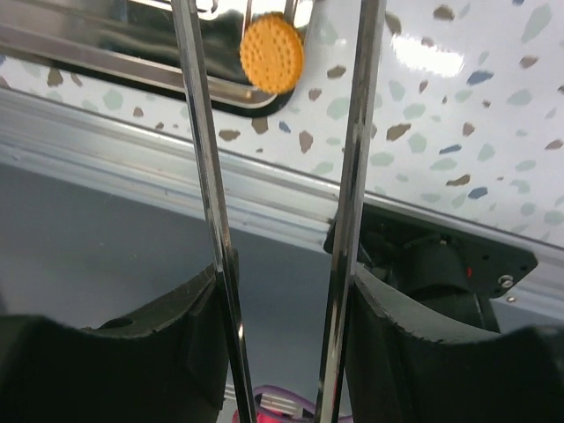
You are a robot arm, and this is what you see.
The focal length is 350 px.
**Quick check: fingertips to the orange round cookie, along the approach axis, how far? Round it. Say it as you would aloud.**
Fifteen centimetres.

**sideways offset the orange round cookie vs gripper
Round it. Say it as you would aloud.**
Left: one centimetre.

